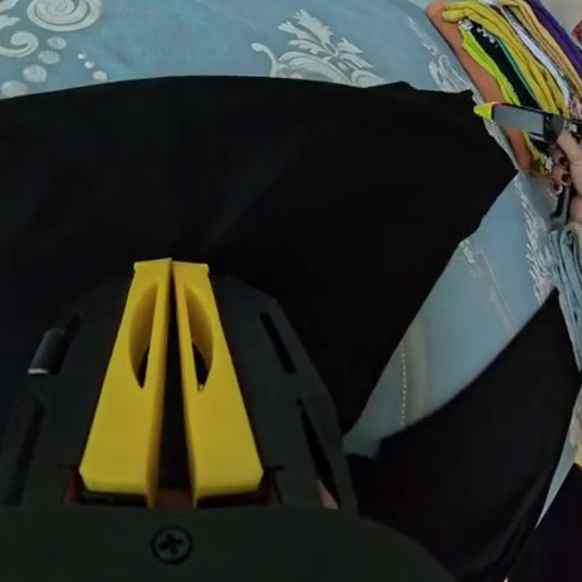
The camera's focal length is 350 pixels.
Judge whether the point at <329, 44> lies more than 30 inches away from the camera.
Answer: No.
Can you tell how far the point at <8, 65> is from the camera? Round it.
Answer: The camera is 15 centimeters from the point at <8, 65>.
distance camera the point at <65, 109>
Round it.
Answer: I'd say 15 centimeters.
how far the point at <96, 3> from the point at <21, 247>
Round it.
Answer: Just about 23 centimeters.
